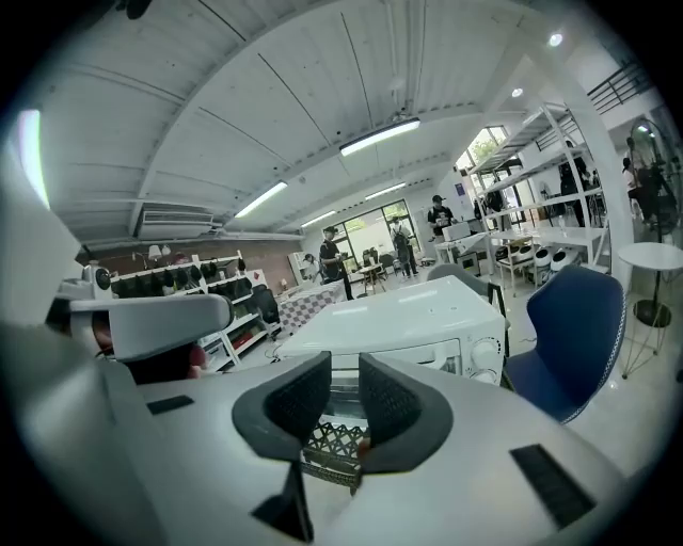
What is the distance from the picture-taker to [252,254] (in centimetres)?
401.4

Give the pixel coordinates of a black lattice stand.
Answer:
(331, 442)

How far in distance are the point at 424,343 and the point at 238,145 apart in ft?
8.635

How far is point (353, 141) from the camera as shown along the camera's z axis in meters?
1.834

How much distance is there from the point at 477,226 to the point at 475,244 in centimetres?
323.4

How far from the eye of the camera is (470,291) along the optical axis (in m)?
0.268

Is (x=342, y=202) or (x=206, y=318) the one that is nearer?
(x=206, y=318)

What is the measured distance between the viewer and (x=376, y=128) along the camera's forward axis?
2.020 meters

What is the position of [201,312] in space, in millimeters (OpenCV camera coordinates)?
(-92, 25, 81)

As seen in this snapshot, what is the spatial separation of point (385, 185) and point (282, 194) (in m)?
2.777

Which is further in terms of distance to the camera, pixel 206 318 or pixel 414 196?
pixel 414 196

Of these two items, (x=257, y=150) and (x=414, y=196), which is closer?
(x=257, y=150)

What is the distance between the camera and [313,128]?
5.687ft

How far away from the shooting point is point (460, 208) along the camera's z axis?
447.9cm

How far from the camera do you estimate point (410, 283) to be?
375.3 cm

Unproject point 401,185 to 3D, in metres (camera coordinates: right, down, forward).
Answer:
(1.574, -2.447, 3.996)

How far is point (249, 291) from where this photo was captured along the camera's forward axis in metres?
3.060

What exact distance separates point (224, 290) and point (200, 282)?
49.9 centimetres
